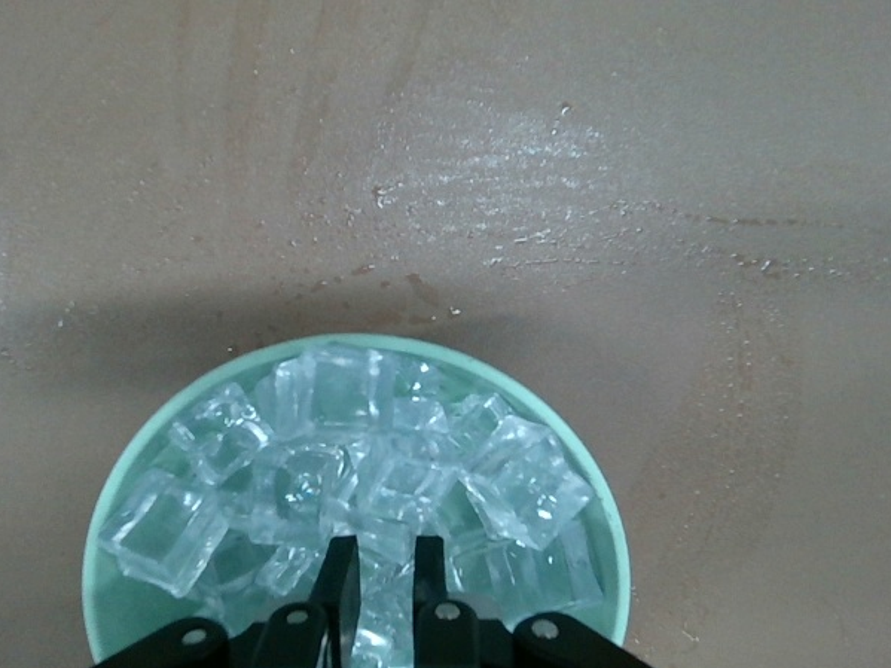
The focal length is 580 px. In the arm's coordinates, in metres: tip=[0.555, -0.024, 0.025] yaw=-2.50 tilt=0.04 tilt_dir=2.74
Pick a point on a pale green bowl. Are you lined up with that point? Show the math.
Pale green bowl: at (124, 609)
Spot straight below the gripper: (384, 569)
Offset right in the picture ≈ -0.066 m
Offset up in the picture ≈ -0.001 m
Picture right, in the arm's axes = (cos(yaw), sin(yaw)) = (cos(-2.50), sin(-2.50)) = (-0.801, -0.598)
Picture up, in the arm's axes = (-sin(yaw), cos(yaw)) = (0.598, -0.801)
Move = offset right * picture right + offset up * picture up = -0.066 * (-0.801, -0.598) + (-0.001) * (0.598, -0.801) = (0.052, 0.040) m
Goal = tip + move = (0.555, -0.024) + (0.052, 0.040) = (0.607, 0.016) m
Distance to move = sqrt(0.052^2 + 0.040^2) = 0.066 m
Lined up (within 0.02 m)? 0.066 >= 0.02, so no
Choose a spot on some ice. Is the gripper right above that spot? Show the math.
Ice: at (162, 536)
Spot straight below the gripper: (384, 569)
Offset right in the picture ≈ -0.055 m
Offset up in the picture ≈ 0.018 m
Picture right, in the arm's axes = (cos(yaw), sin(yaw)) = (cos(-2.50), sin(-2.50)) = (-0.801, -0.598)
Picture up, in the arm's axes = (-sin(yaw), cos(yaw)) = (0.598, -0.801)
Move = offset right * picture right + offset up * picture up = -0.055 * (-0.801, -0.598) + 0.018 * (0.598, -0.801) = (0.055, 0.018) m
Goal = tip + move = (0.555, -0.024) + (0.055, 0.018) = (0.610, -0.006) m
Distance to move = sqrt(0.055^2 + 0.018^2) = 0.058 m
Lined up (within 0.02 m)? 0.058 >= 0.02, so no
